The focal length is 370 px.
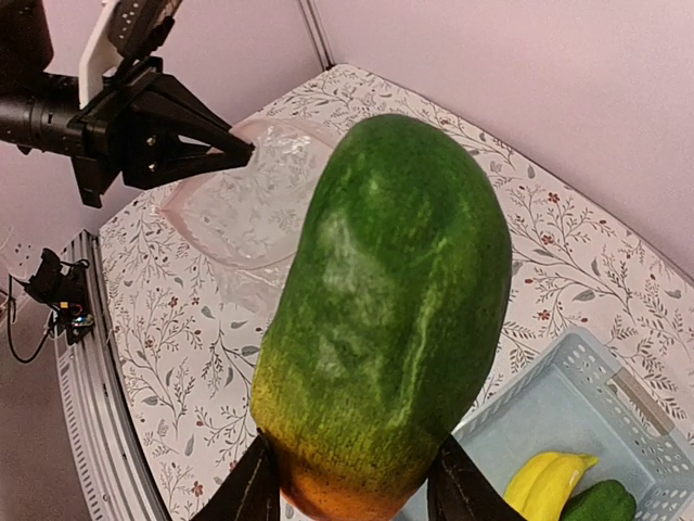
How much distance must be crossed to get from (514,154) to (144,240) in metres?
0.674

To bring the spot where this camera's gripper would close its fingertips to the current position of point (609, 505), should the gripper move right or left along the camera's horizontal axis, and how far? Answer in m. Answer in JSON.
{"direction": "right", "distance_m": 0.226}

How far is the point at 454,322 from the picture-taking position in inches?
2.68

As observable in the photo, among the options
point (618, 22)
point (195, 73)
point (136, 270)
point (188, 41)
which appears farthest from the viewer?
point (195, 73)

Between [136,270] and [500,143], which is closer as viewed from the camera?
[500,143]

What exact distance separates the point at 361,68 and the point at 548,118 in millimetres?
475

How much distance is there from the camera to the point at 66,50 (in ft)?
1.598

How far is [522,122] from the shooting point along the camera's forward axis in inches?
19.43

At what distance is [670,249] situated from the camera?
36.9cm

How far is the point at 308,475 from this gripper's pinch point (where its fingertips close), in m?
0.018

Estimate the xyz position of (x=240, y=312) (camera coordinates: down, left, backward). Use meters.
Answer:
(0.075, 0.149, -0.493)

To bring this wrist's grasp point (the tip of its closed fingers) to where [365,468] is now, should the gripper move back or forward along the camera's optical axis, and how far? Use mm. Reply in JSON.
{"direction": "back", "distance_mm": 20}

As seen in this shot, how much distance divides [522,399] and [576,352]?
79 millimetres

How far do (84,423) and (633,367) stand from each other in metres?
0.772

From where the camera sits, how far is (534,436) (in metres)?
0.314

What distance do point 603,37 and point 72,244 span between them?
1065mm

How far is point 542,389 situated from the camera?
1.108 feet

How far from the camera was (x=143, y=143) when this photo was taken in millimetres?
192

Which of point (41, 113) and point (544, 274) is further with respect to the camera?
point (544, 274)

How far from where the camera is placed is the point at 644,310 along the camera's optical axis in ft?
1.127

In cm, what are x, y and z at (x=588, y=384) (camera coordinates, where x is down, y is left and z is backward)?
(12.7, -24.0, -30.1)

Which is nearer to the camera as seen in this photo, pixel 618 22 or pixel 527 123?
pixel 618 22

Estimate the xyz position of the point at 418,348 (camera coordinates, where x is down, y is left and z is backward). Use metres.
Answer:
(0.017, -0.013, -0.068)

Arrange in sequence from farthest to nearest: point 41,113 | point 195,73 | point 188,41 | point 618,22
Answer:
point 195,73, point 188,41, point 618,22, point 41,113

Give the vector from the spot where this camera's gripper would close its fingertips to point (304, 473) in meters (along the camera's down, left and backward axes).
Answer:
(0.001, 0.012, 0.013)

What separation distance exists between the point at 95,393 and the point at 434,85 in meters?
0.790

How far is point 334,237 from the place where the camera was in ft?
0.231
